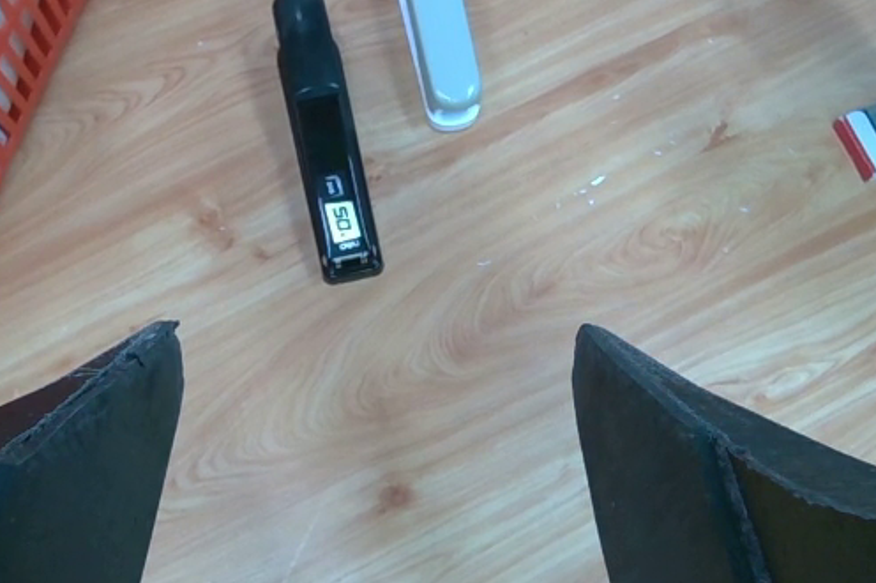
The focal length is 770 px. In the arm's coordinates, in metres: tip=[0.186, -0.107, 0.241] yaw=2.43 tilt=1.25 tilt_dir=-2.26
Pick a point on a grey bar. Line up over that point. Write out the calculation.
Grey bar: at (438, 25)
Going straight down, the gripper lands at: (401, 456)
Error right in the picture ≈ 0.020 m
Error up in the picture ≈ 0.214 m
Picture right, in the arm's axes = (cos(yaw), sin(yaw)) = (cos(2.43), sin(2.43)) = (-0.757, 0.653)
Picture up, in the arm's axes = (-sin(yaw), cos(yaw)) = (-0.653, -0.757)
Move = error right × picture right + error up × picture up = 0.020 × (-0.757, 0.653) + 0.214 × (-0.653, -0.757) = (-0.155, -0.149) m
New position = tip + move = (0.186, -0.107) + (-0.155, -0.149) = (0.031, -0.256) m
Length of the move = √((-0.155)² + (-0.149)²) = 0.215 m
Lined up already (within 0.02 m)? 0.215 ≥ 0.02, so no
